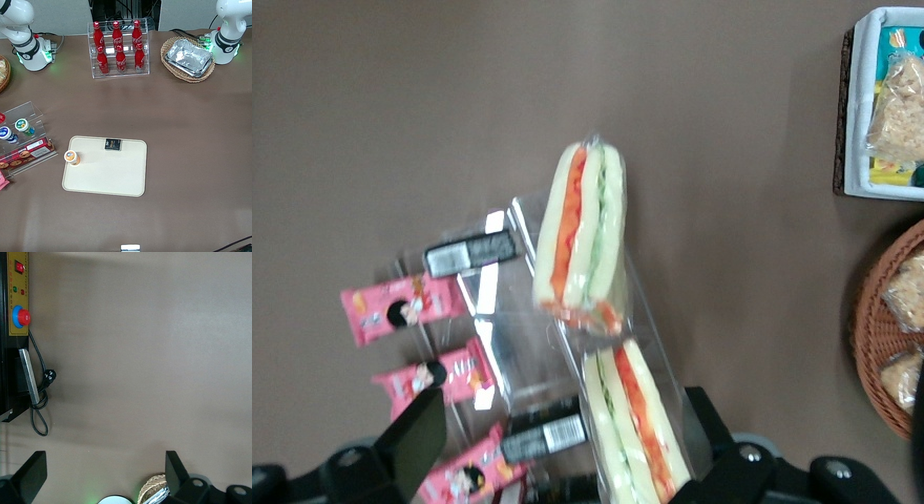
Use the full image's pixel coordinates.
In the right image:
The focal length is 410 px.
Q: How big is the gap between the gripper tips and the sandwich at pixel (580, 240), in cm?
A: 12.0 centimeters
